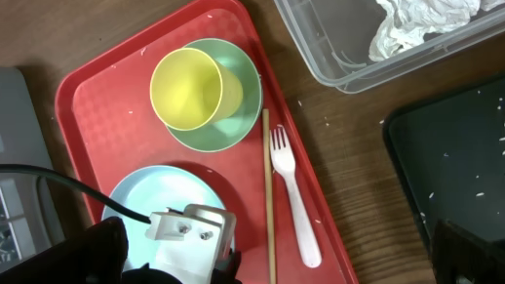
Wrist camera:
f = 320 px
The fingertips would draw even with the red tray near x=119, y=141 after a forward move of 29.3 centimetres.
Aligning the TCP with the black tray near x=444, y=132 requires a shift to the right.
Projected onto the approach axis, the distance from the fingertips to the white fork near x=284, y=162 comes to 22.8 centimetres.
With respect to the fingers, the red tray near x=119, y=141 is located on the left.
